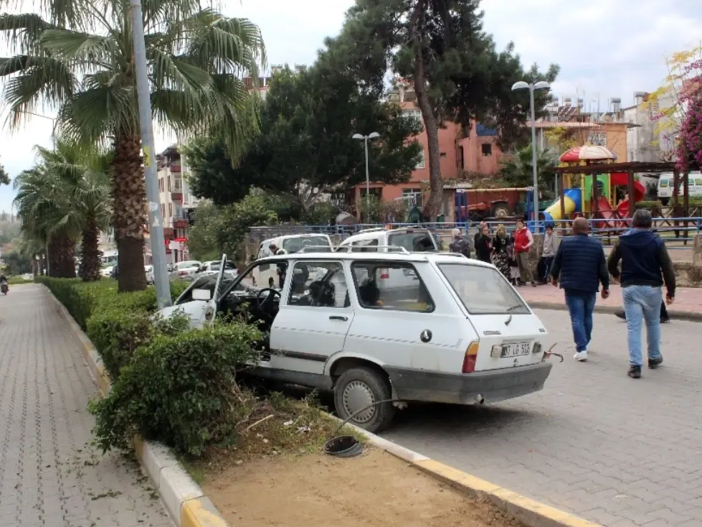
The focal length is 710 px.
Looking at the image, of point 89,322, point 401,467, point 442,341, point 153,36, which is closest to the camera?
point 401,467

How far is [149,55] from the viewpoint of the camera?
38.9ft

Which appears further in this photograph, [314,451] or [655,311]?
[655,311]

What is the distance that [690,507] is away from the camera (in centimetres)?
447

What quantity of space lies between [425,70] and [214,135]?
2012 centimetres

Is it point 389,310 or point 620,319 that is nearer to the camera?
point 389,310

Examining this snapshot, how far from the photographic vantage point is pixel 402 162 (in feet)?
133

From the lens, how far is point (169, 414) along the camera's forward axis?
5.34m

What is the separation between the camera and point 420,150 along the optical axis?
42572mm

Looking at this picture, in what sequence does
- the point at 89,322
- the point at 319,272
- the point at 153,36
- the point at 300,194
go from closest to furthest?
the point at 319,272, the point at 89,322, the point at 153,36, the point at 300,194

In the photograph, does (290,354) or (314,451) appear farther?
(290,354)

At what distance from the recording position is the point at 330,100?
36796 mm

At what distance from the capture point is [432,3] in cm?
3167

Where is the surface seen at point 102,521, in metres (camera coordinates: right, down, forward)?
(-1.68, 1.74, 4.74)

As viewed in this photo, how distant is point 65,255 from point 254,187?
13269 millimetres

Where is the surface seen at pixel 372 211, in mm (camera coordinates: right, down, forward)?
(1121, -2722, 36905)

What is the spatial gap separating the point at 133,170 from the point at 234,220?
24016 mm

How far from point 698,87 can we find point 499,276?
14.3 m

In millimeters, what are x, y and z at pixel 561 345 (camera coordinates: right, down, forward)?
(3109, 1215, 10521)

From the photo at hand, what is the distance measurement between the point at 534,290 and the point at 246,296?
40.1 feet

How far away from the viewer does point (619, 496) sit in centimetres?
470

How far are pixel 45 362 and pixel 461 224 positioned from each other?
15.5 metres

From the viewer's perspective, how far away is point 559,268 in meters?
9.01
